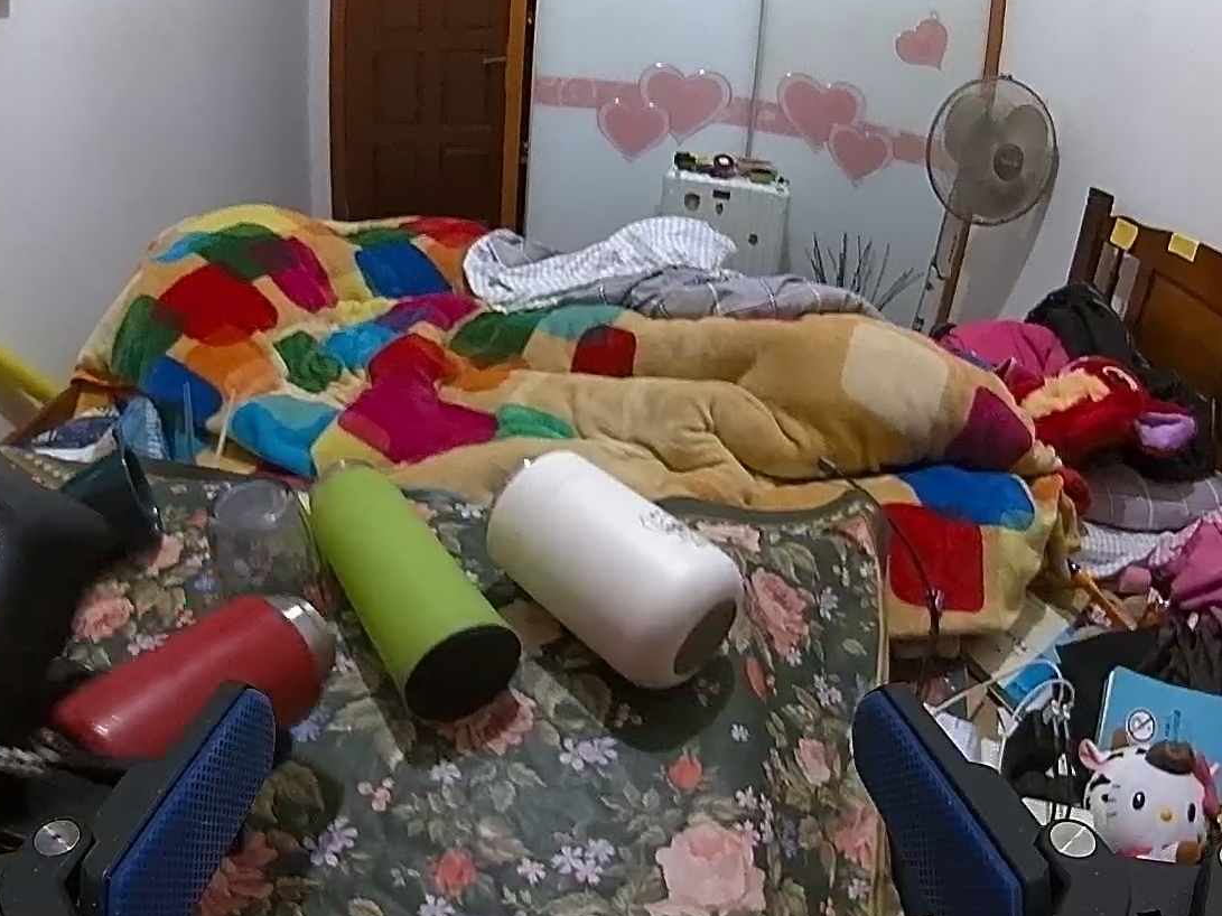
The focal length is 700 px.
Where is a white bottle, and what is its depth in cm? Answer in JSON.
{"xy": [612, 562], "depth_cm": 34.8}
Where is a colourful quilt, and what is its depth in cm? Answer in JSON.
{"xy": [307, 340], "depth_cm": 91.7}
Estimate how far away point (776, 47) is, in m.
1.76
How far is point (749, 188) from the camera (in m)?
1.73
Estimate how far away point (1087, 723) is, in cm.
52.0
